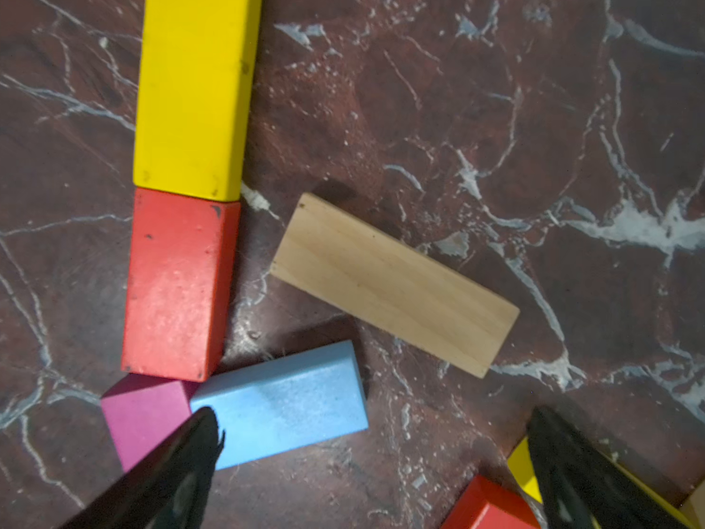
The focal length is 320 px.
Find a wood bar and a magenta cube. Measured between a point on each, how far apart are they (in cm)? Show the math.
Wood bar: pixel (392, 284), depth: about 11.5 cm
Magenta cube: pixel (141, 414), depth: about 11.4 cm
Offset in the image plane: about 10.0 cm
Depth offset = 11.5 - 11.4 = 0.1 cm
Straight-line distance = sqrt(offset in the image plane^2 + depth offset^2) = sqrt(10.0^2 + 0.1^2) = 10.0 cm
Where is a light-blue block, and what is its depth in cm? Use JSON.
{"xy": [278, 404], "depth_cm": 11.8}
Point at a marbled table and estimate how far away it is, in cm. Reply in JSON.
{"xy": [614, 109], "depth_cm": 12.6}
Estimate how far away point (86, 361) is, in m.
0.125
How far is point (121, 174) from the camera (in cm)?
11.5
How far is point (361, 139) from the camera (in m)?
0.120
